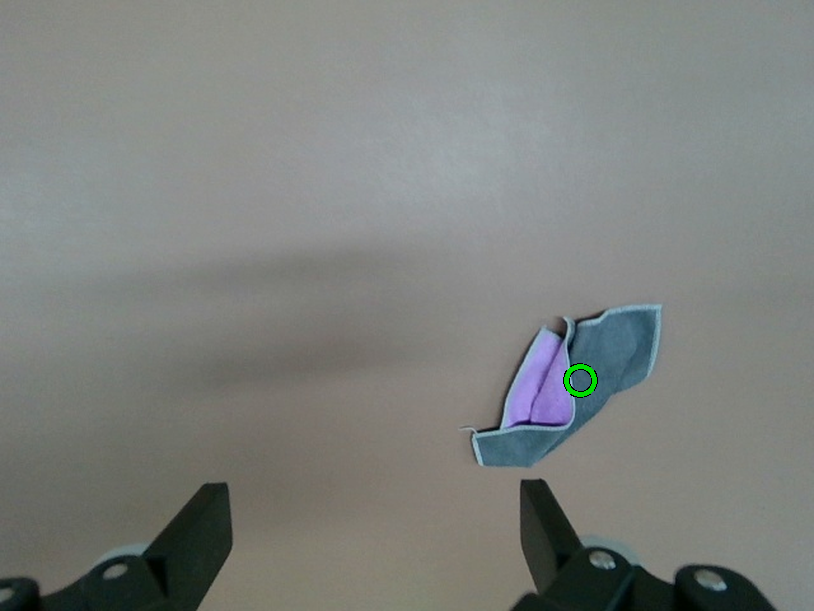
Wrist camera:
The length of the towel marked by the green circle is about 10.9 in.
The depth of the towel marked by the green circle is 22.4 in.
